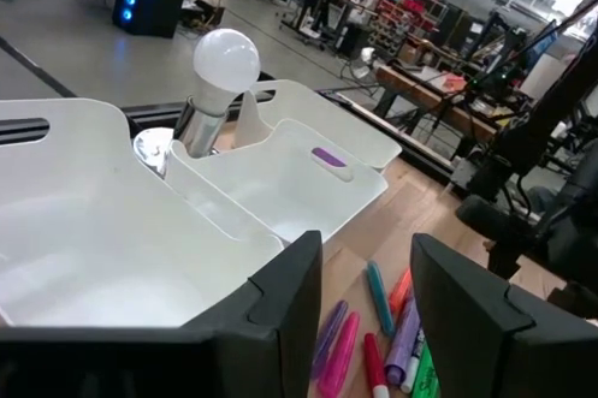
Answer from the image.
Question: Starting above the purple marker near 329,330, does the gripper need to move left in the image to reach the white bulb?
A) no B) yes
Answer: B) yes

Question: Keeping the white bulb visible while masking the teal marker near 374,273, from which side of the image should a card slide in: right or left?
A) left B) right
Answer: B) right

